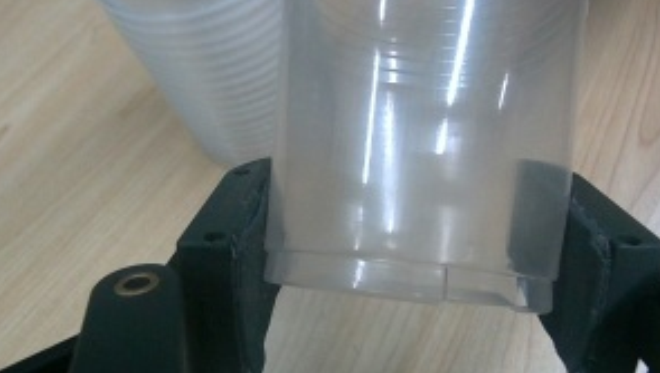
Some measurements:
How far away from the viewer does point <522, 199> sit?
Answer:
approx. 7.8 cm
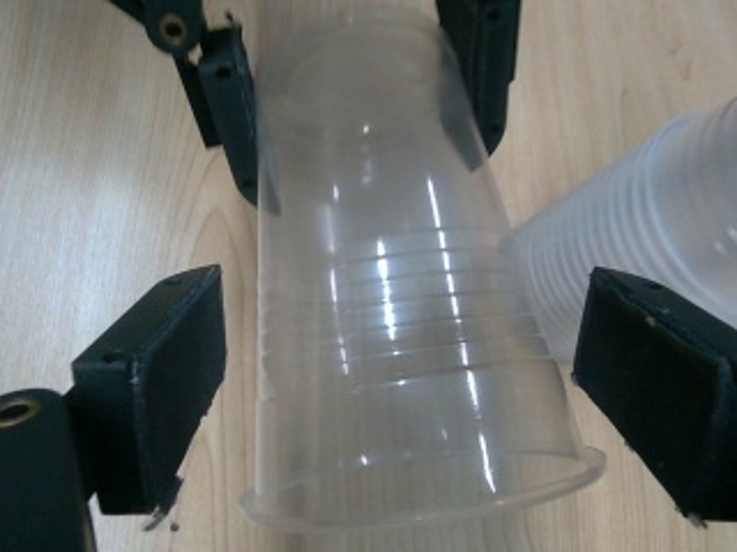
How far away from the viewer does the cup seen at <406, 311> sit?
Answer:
approx. 10.2 cm
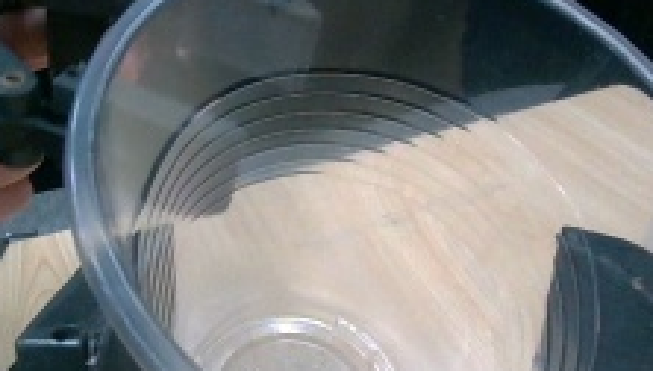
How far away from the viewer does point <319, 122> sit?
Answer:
approx. 12.0 cm
